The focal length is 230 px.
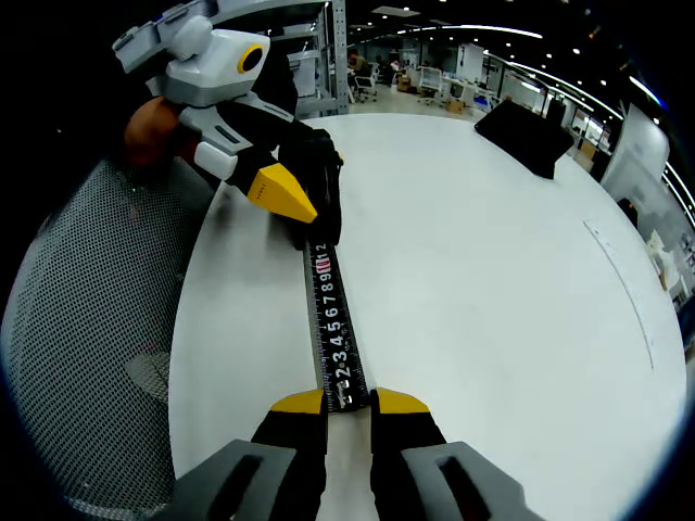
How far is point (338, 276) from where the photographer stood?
16.3 cm

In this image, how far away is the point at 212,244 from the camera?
210 millimetres

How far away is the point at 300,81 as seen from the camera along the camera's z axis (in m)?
0.747

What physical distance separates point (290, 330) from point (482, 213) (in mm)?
238

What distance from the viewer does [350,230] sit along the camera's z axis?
0.211 metres

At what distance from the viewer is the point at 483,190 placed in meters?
0.260

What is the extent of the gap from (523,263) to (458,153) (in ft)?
0.805

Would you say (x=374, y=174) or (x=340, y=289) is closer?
(x=340, y=289)

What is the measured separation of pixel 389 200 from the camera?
0.238 metres

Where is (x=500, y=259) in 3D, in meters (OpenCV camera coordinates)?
(0.146, -0.015, 0.189)

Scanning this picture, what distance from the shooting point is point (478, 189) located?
261mm

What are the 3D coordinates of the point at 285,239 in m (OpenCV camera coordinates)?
(-0.061, -0.034, 0.209)

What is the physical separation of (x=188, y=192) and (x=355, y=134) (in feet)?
0.985

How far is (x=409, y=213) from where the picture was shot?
225mm

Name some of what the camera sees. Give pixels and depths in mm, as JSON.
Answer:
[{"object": "counter", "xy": [489, 282], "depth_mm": 175}, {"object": "blade", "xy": [328, 309], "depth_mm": 142}]

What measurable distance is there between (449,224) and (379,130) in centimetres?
28.1

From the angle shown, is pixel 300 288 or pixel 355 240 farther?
pixel 355 240
